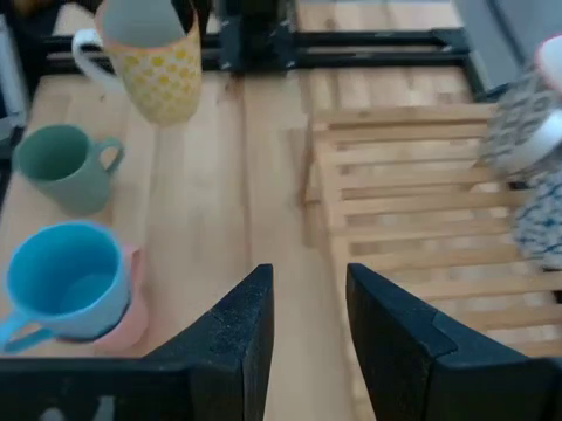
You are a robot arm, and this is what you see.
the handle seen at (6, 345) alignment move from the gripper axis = 23.0 cm to the left, 15.0 cm down
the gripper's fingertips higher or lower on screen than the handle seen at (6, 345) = higher
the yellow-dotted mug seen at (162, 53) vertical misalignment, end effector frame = 7.2 cm up
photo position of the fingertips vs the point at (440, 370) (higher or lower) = higher
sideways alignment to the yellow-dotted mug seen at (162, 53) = 10.9 cm to the left
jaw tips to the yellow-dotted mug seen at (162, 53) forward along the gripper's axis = 25.0 cm
